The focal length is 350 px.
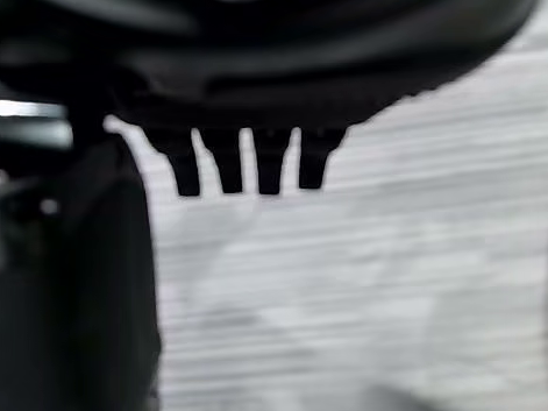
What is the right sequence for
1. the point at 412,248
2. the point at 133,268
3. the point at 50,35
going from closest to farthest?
the point at 50,35 → the point at 133,268 → the point at 412,248

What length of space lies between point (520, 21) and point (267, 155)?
0.09 metres

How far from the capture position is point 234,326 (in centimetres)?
52.1

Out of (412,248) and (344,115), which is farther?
(412,248)

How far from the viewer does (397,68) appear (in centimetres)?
5.9

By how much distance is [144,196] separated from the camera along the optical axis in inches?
3.08

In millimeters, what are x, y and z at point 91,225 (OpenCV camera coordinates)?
(-32, 3, 60)

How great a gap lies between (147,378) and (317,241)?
1.516 ft

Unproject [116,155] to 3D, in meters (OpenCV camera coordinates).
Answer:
(-0.030, -0.010, 0.066)

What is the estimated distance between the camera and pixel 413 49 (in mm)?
57

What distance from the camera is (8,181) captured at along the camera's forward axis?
5.0cm

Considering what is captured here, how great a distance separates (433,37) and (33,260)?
0.232 feet

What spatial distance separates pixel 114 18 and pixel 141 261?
46 mm

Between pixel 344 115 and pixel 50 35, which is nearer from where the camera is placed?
pixel 50 35

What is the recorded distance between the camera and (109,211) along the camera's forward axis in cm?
6.4

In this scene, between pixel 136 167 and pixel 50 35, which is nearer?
pixel 50 35

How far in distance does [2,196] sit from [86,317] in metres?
0.03

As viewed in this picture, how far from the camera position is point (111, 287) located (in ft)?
0.21

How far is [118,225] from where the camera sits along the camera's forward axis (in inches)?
2.61

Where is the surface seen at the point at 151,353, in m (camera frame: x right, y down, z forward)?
(-0.029, 0.035, 0.082)

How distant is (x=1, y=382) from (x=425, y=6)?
88 mm

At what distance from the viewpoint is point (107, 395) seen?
6.8 centimetres

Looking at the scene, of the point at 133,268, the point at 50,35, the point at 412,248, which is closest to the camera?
the point at 50,35
